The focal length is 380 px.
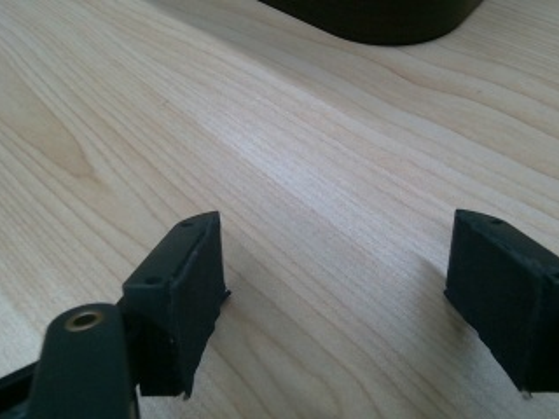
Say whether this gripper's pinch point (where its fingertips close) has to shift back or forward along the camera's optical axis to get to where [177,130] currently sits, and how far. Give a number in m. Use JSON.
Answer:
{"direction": "forward", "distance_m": 0.026}

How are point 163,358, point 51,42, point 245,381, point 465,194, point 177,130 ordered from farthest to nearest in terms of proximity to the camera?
point 51,42 → point 177,130 → point 465,194 → point 245,381 → point 163,358

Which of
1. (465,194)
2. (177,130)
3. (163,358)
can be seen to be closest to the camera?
(163,358)

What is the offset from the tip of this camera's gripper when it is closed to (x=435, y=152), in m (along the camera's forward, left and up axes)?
(0.015, -0.037, 0.026)

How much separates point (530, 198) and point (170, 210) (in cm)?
11.4

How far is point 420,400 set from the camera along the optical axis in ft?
0.29

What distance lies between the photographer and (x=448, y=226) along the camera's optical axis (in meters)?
0.11

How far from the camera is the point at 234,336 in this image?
0.10m

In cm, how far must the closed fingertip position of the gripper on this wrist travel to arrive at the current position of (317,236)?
0.5

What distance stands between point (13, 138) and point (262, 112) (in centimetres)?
8.9

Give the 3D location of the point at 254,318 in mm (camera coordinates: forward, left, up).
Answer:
(102, 7, -29)

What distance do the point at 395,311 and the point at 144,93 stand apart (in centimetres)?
12.0

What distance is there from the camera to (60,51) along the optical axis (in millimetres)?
164

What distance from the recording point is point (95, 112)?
145 mm

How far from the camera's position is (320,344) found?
97 millimetres

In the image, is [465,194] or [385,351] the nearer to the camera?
[385,351]

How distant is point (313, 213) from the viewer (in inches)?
4.60

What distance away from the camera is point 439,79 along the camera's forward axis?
0.472ft

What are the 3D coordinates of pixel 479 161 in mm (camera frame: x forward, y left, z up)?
(123, -67, 16)

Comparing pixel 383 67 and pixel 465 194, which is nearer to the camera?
pixel 465 194

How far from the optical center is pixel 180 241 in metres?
0.08

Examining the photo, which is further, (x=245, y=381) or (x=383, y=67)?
(x=383, y=67)

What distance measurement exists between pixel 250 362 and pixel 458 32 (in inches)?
6.12

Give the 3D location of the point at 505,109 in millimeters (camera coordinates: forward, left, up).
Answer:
(134, -84, 37)

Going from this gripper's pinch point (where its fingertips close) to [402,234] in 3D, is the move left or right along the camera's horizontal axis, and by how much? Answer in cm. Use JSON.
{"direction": "right", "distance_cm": 2.1}

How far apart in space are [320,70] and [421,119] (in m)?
0.04

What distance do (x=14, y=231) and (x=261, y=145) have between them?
0.264ft
